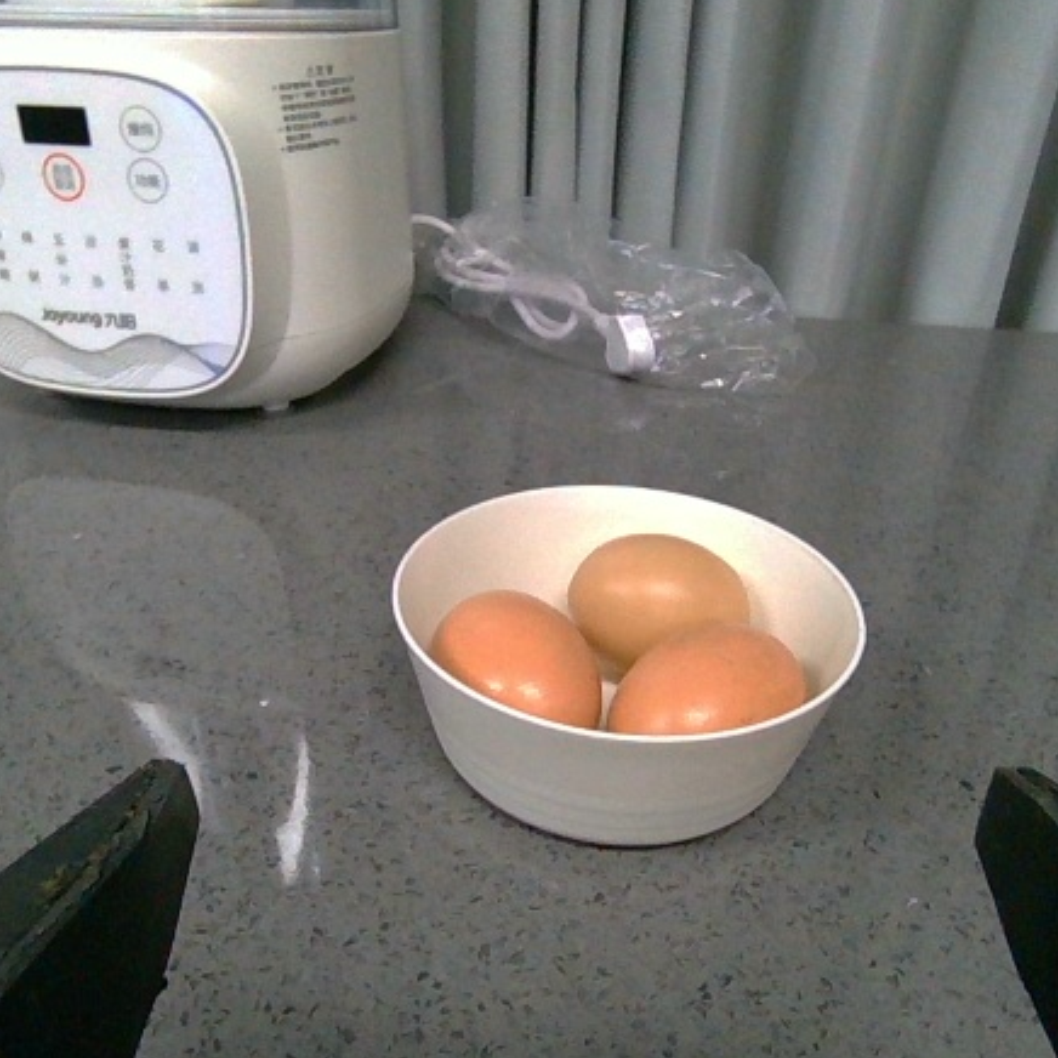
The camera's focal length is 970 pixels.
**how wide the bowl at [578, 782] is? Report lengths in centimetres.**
approximately 10.5 cm

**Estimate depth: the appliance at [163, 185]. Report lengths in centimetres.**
approximately 38.2 cm

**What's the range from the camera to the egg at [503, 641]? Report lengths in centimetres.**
approximately 24.0 cm

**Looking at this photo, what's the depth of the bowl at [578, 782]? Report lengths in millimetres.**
approximately 218 mm

